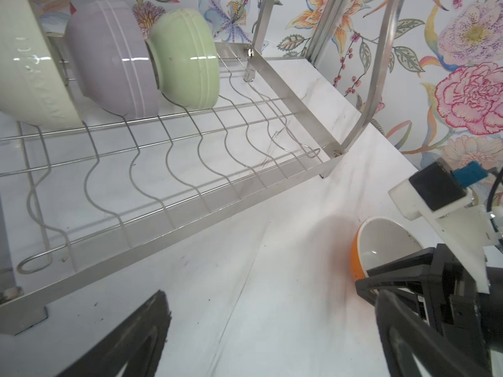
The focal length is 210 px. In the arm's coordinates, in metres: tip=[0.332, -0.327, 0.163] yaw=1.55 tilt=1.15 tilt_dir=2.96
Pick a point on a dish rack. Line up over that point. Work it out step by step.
Dish rack: pixel (90, 195)
Where the gripper would land: (220, 336)
Offset right in the image ≈ -0.162 m
Offset up in the image ≈ 0.121 m
Image right, in the arm's axes = (cos(yaw), sin(yaw)) = (cos(1.55), sin(1.55)) = (0.021, 1.000)
Image up, in the arm's axes = (-sin(yaw), cos(yaw)) = (-1.000, 0.021)
Move = offset right * image right + offset up * image up = -0.162 * (0.021, 1.000) + 0.121 * (-1.000, 0.021) = (-0.124, -0.159) m
New position = tip + move = (0.332, -0.327) + (-0.124, -0.159) = (0.208, -0.486) m
Distance to move = sqrt((-0.124)^2 + (-0.159)^2) = 0.202 m
Already lined up (within 0.02 m)? 0.202 >= 0.02, so no
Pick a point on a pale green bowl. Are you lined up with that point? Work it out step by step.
Pale green bowl: pixel (180, 40)
Where the gripper would land: (220, 336)
Offset right in the image ≈ -0.098 m
Offset up in the image ≈ 0.251 m
Image right, in the arm's axes = (cos(yaw), sin(yaw)) = (cos(1.55), sin(1.55)) = (0.021, 1.000)
Image up, in the arm's axes = (-sin(yaw), cos(yaw)) = (-1.000, 0.021)
Move = offset right * image right + offset up * image up = -0.098 * (0.021, 1.000) + 0.251 * (-1.000, 0.021) = (-0.253, -0.093) m
New position = tip + move = (0.332, -0.327) + (-0.253, -0.093) = (0.079, -0.420) m
Distance to move = sqrt((-0.253)^2 + (-0.093)^2) = 0.270 m
Lined up (within 0.02 m)? 0.270 >= 0.02, so no
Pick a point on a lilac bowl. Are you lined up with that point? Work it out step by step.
Lilac bowl: pixel (107, 51)
Where the gripper would land: (220, 336)
Offset right in the image ≈ -0.151 m
Offset up in the image ≈ 0.199 m
Image right, in the arm's axes = (cos(yaw), sin(yaw)) = (cos(1.55), sin(1.55)) = (0.021, 1.000)
Image up, in the arm's axes = (-sin(yaw), cos(yaw)) = (-1.000, 0.021)
Move = offset right * image right + offset up * image up = -0.151 * (0.021, 1.000) + 0.199 * (-1.000, 0.021) = (-0.202, -0.147) m
New position = tip + move = (0.332, -0.327) + (-0.202, -0.147) = (0.130, -0.474) m
Distance to move = sqrt((-0.202)^2 + (-0.147)^2) = 0.250 m
Lined up (within 0.02 m)? 0.250 >= 0.02, so no
